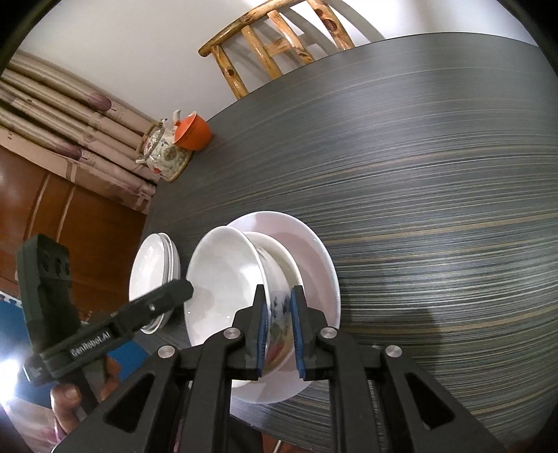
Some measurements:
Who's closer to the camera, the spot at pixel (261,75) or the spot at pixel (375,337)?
Closer: the spot at pixel (375,337)
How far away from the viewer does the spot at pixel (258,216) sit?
Maybe 16.7 centimeters.
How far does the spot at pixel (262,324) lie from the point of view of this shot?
Depth: 8.5 centimeters.
